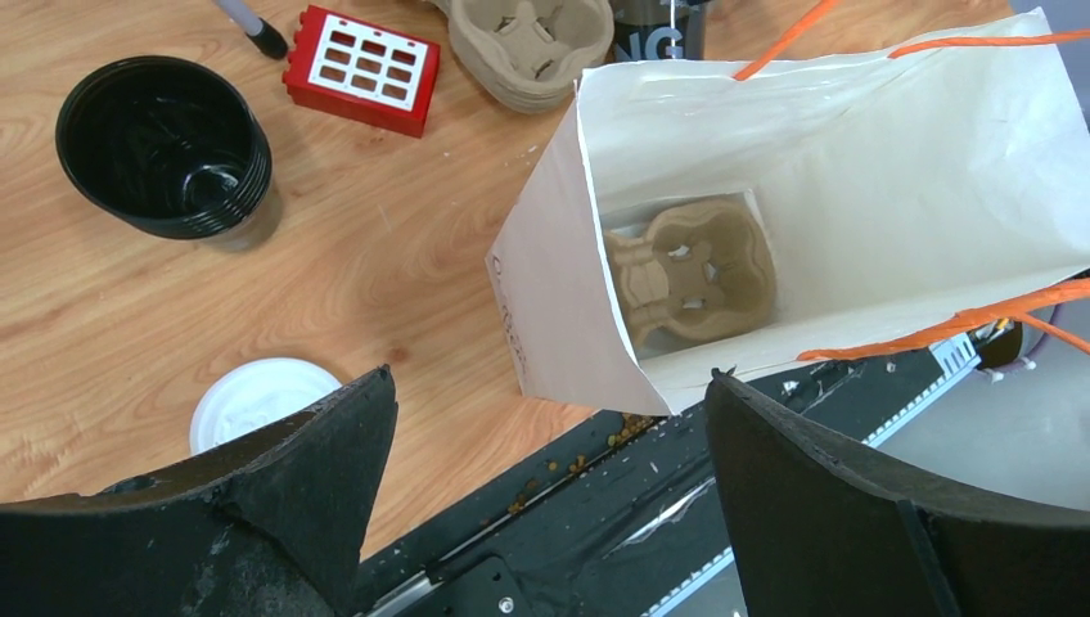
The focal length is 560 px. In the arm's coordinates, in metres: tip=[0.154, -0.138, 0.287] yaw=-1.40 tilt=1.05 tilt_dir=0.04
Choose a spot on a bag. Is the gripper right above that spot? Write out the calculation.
Bag: at (899, 154)
Going straight down, the gripper lands at: (468, 389)
Error right in the image ~ 0.212 m
Error up in the image ~ 0.126 m
Image right, in the arm's axes = (cos(yaw), sin(yaw)) = (cos(-1.40), sin(-1.40)) = (0.170, -0.985)
Image up, in the arm's axes = (-sin(yaw), cos(yaw)) = (0.985, 0.170)
Move = error right * image right + error up * image up = 0.212 * (0.170, -0.985) + 0.126 * (0.985, 0.170) = (0.160, -0.187) m
Target = tip + move = (0.154, -0.138) + (0.160, -0.187) = (0.314, -0.325) m
Distance to move = sqrt(0.160**2 + (-0.187)**2) = 0.246 m
Lined up (within 0.02 m)? 0.246 >= 0.02, so no
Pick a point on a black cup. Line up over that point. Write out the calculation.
Black cup: at (165, 154)
Going straight down, the gripper lands at: (468, 389)
Error right in the image ~ -0.194 m
Error up in the image ~ 0.140 m
Image right, in the arm's axes = (cos(yaw), sin(yaw)) = (cos(-1.40), sin(-1.40)) = (0.170, -0.985)
Image up, in the arm's axes = (-sin(yaw), cos(yaw)) = (0.985, 0.170)
Move = error right * image right + error up * image up = -0.194 * (0.170, -0.985) + 0.140 * (0.985, 0.170) = (0.105, 0.215) m
Target = tip + move = (0.154, -0.138) + (0.105, 0.215) = (0.259, 0.077) m
Distance to move = sqrt(0.105**2 + 0.215**2) = 0.239 m
Lined up before the move (within 0.02 m)? 0.239 >= 0.02, so no
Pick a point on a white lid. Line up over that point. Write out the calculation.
White lid: at (274, 384)
Going straight down, the gripper lands at: (468, 389)
Error right in the image ~ -0.129 m
Error up in the image ~ 0.001 m
Image right, in the arm's axes = (cos(yaw), sin(yaw)) = (cos(-1.40), sin(-1.40)) = (0.170, -0.985)
Image up, in the arm's axes = (-sin(yaw), cos(yaw)) = (0.985, 0.170)
Move = error right * image right + error up * image up = -0.129 * (0.170, -0.985) + 0.001 * (0.985, 0.170) = (-0.021, 0.127) m
Target = tip + move = (0.154, -0.138) + (-0.021, 0.127) = (0.133, -0.011) m
Distance to move = sqrt((-0.021)**2 + 0.127**2) = 0.129 m
Lined up before the move (within 0.02 m)? 0.129 >= 0.02, so no
